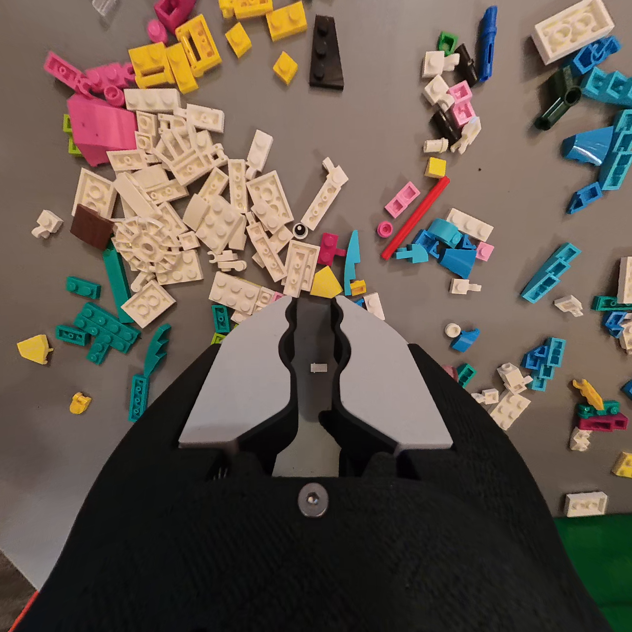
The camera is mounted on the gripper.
Compute the depth of the spot at pixel (548, 455) in camera coordinates.
Options: 13 inches | 7 inches
Answer: 7 inches
Compute the depth of the spot at pixel (261, 169) in camera coordinates.
Options: 11 inches | 5 inches
Answer: 5 inches
Compute the depth of the spot at pixel (340, 535) in camera coordinates.
Options: 3 inches | 2 inches
Answer: 2 inches
